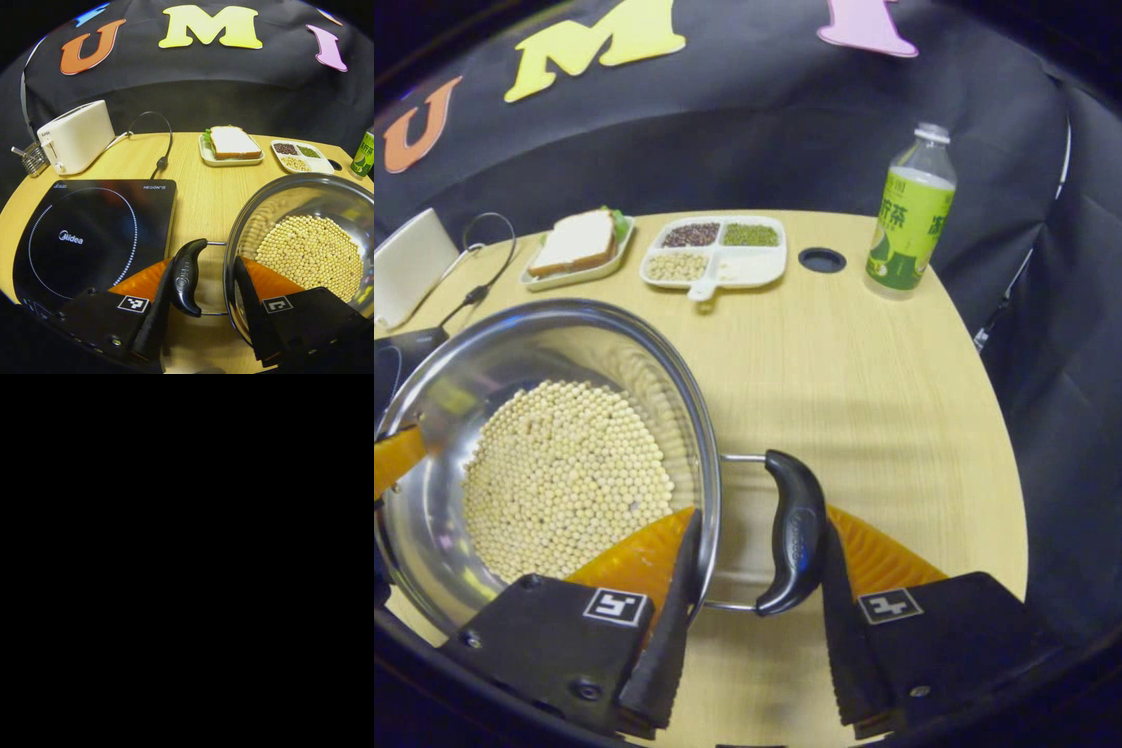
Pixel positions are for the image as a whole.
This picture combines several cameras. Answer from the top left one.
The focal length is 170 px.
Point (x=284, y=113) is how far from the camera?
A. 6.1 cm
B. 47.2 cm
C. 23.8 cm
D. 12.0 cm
B.
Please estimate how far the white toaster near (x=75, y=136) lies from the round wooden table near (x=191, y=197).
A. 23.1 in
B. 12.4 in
B.
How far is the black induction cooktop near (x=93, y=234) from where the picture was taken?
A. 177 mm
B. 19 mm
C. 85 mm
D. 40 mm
A.
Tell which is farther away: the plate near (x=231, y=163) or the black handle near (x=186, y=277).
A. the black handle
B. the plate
B.
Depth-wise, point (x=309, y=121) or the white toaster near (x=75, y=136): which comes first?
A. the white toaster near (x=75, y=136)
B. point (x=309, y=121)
A.
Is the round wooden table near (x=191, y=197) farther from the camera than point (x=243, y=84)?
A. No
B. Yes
A.
